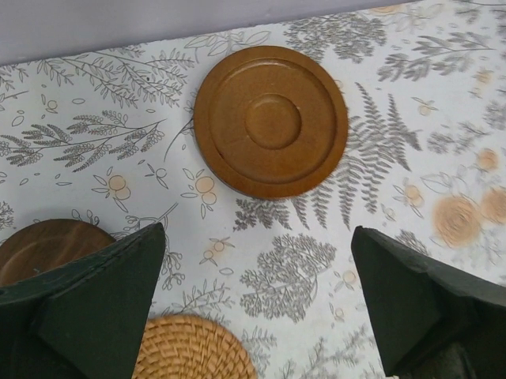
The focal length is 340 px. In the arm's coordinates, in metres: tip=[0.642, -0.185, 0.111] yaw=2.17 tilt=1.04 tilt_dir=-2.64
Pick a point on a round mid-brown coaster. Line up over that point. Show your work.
Round mid-brown coaster: at (270, 108)
Going straight down, the gripper lands at: (239, 239)
Offset right in the image ≈ 0.019 m
Offset up in the image ≈ 0.092 m
Image right, in the arm's axes = (cos(yaw), sin(yaw)) = (cos(2.17), sin(2.17)) = (-0.564, 0.826)
Image up, in the arm's axes = (-sin(yaw), cos(yaw)) = (-0.826, -0.564)
Move = offset right * image right + offset up * image up = 0.019 * (-0.564, 0.826) + 0.092 * (-0.826, -0.564) = (-0.087, -0.036) m
Target = tip + move = (0.642, -0.185) + (-0.087, -0.036) = (0.555, -0.221) m
Length of the move = sqrt((-0.087)^2 + (-0.036)^2) = 0.094 m
Lined up to begin with (within 0.02 m)? 0.094 >= 0.02, so no
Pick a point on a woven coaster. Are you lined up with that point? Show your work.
Woven coaster: at (191, 349)
Going straight down, the gripper lands at: (239, 239)
Offset right in the image ≈ -0.030 m
Offset up in the image ≈ -0.070 m
Image right, in the arm's axes = (cos(yaw), sin(yaw)) = (cos(2.17), sin(2.17)) = (-0.564, 0.826)
Image up, in the arm's axes = (-sin(yaw), cos(yaw)) = (-0.826, -0.564)
Move = offset right * image right + offset up * image up = -0.030 * (-0.564, 0.826) + (-0.070) * (-0.826, -0.564) = (0.075, 0.015) m
Target = tip + move = (0.642, -0.185) + (0.075, 0.015) = (0.717, -0.170) m
Length of the move = sqrt(0.075^2 + 0.015^2) = 0.076 m
Lined up (within 0.02 m)? 0.076 >= 0.02, so no
